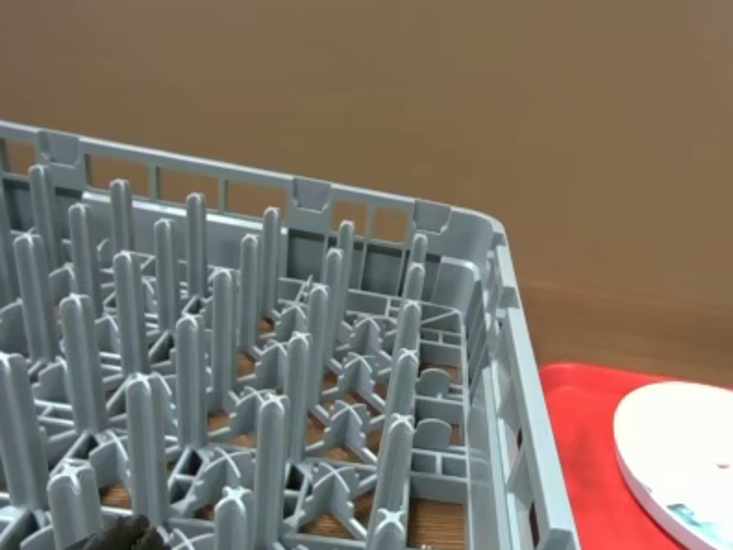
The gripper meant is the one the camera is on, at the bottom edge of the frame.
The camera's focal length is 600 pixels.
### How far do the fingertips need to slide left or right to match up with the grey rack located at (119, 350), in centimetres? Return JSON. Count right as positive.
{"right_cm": -21.0}

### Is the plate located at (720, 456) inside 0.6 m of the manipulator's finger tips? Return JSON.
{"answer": true}

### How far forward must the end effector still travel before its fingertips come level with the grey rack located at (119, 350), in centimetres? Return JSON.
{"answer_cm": 25.8}

